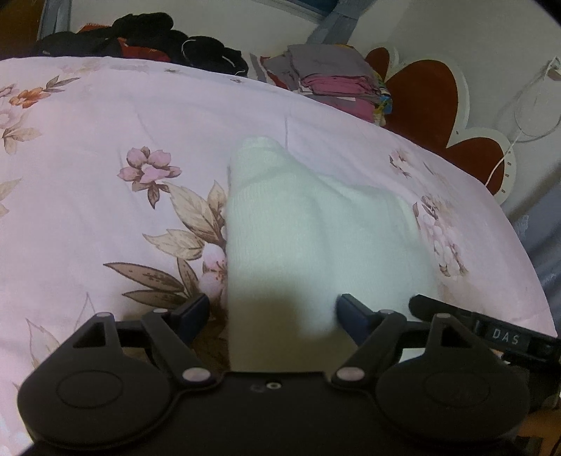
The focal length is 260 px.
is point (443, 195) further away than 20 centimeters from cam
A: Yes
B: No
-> A
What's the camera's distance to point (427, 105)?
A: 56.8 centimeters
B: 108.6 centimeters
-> B
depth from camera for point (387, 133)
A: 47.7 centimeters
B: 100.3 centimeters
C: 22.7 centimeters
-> A
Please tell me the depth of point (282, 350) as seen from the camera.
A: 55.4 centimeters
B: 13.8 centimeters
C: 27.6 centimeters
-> B
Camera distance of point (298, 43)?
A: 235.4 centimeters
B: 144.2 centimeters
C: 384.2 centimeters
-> B
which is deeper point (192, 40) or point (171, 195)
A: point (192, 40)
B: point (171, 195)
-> A
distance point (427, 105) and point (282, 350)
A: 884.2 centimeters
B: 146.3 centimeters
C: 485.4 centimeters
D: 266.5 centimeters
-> B
